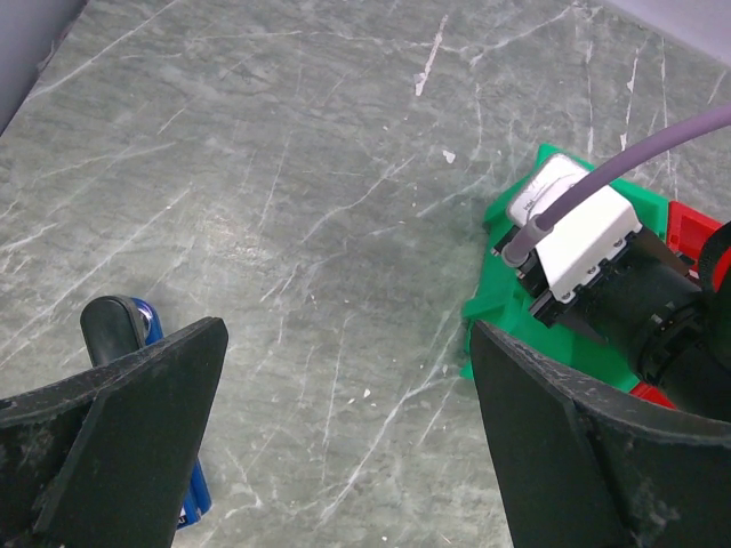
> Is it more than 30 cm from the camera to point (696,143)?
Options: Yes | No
Yes
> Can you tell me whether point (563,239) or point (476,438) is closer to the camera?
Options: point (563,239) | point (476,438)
point (563,239)
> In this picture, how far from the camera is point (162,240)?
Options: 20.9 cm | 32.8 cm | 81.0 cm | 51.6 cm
32.8 cm
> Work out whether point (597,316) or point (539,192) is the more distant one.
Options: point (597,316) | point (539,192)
point (597,316)
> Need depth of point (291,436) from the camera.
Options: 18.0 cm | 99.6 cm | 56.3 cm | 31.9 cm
31.9 cm
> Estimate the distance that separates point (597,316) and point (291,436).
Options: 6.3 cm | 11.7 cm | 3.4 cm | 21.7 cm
21.7 cm
